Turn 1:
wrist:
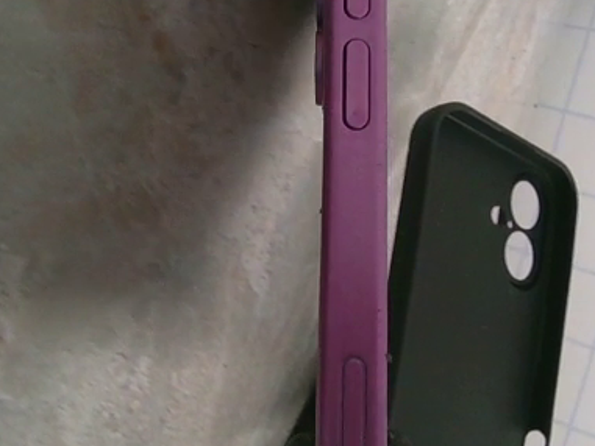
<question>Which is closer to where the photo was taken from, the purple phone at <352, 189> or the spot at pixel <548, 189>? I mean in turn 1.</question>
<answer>the purple phone at <352, 189></answer>
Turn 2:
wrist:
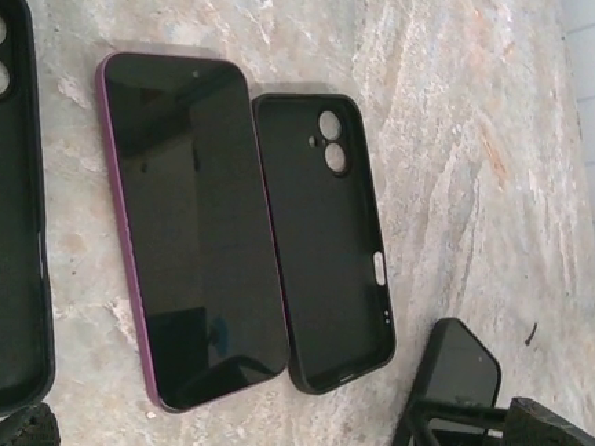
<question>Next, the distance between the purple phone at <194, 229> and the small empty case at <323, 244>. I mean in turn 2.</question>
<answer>0.081 metres</answer>
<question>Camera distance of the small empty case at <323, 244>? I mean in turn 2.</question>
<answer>0.284 metres</answer>
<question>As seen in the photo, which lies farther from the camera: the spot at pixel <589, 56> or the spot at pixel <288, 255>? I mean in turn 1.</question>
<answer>the spot at pixel <589, 56></answer>
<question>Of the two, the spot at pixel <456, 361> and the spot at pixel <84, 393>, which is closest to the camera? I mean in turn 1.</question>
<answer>the spot at pixel <84, 393></answer>
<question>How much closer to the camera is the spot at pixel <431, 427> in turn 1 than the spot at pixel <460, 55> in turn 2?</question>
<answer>0.237 metres</answer>
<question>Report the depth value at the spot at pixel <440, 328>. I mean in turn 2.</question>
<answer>0.342 metres</answer>
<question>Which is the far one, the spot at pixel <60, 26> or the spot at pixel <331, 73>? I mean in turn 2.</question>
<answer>the spot at pixel <331, 73></answer>
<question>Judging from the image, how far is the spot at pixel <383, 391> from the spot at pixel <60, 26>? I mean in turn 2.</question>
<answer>0.243 metres</answer>
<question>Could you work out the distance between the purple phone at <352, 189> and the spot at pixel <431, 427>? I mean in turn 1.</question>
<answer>0.126 metres</answer>
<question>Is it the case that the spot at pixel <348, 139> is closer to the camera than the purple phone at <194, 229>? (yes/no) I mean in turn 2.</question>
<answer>no</answer>
